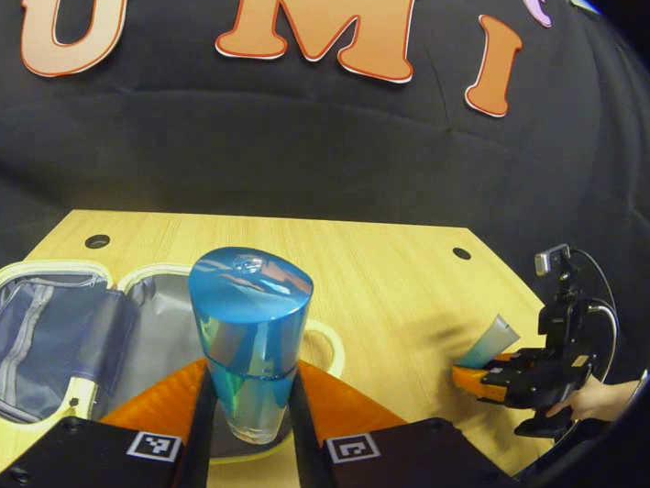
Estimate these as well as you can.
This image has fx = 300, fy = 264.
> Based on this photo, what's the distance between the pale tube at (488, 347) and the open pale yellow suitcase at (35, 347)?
581mm
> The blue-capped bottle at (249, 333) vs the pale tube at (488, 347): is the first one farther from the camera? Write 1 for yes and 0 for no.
0
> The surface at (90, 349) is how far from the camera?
219mm
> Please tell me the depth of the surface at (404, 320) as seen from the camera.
464mm
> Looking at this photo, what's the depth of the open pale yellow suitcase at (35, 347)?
208mm
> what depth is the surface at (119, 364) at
247mm
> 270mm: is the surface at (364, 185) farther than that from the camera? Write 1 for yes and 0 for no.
1
